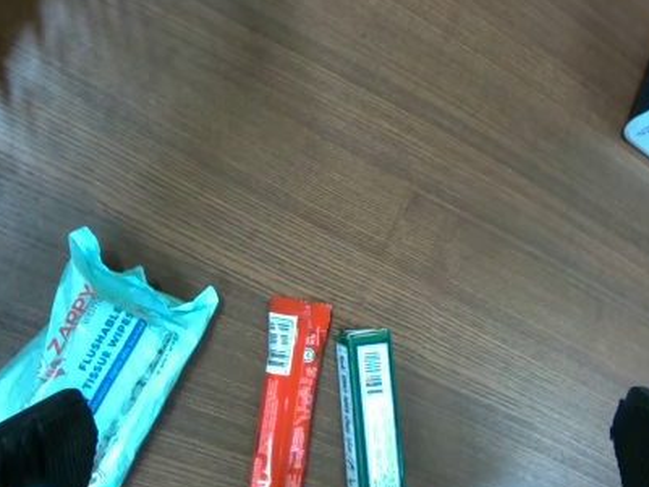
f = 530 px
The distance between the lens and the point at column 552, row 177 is 14.4 inches.
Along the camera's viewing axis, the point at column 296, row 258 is 12.2 inches out.
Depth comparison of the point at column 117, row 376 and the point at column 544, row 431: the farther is the point at column 544, row 431.
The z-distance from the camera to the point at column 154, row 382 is 10.1 inches.
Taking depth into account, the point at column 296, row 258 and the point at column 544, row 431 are 8.1 inches apart.
